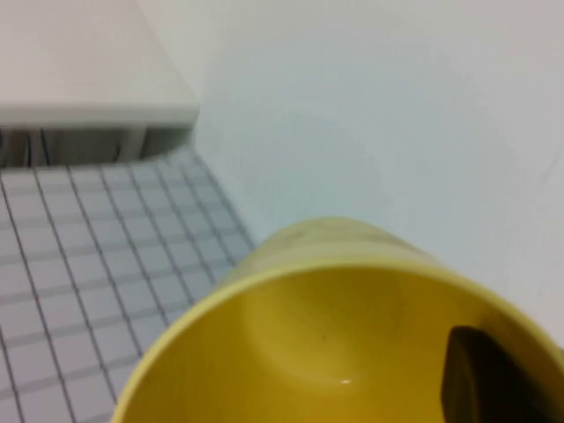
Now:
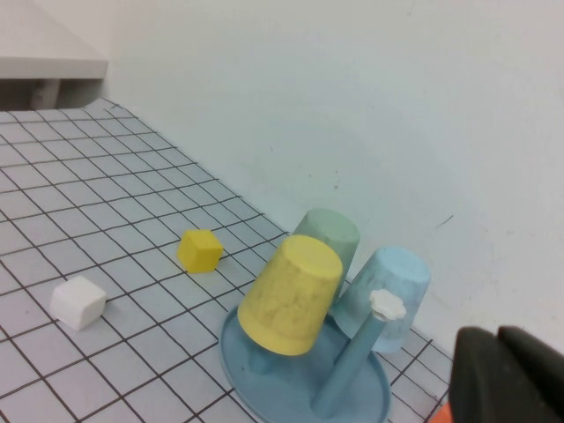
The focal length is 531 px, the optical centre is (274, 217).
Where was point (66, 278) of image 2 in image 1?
out of view
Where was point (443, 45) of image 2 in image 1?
[544, 314]
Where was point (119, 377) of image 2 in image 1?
out of view
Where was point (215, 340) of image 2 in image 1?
out of view
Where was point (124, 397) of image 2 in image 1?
out of view
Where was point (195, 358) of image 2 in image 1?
out of view
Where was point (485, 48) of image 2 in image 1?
out of view
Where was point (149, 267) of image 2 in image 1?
out of view
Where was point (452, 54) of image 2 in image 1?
[554, 331]
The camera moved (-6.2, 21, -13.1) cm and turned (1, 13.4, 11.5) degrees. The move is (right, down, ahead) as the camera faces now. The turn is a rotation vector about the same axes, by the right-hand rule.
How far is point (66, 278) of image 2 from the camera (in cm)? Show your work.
Match in image 1: out of view, so can't triangulate
Depth by eye ≈ 45.6 cm
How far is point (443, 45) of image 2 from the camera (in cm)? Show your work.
Match in image 1: (544, 314)
Lens distortion: small
Without the rotation = (544, 314) rotated by (-1, -13.4, -11.5) degrees = (416, 275)
Disparity in y = 275 − 45 = 230 px
Pixels from centre = 275 − 217 = 58 px
Depth = (focal length × move down − pixels from centre × move ahead) / disparity = (531 × 21 − 58 × (-13.1)) / 230 = (11151 − (-759.8)) / 230 = 11910.8 / 230 = 51.8 cm
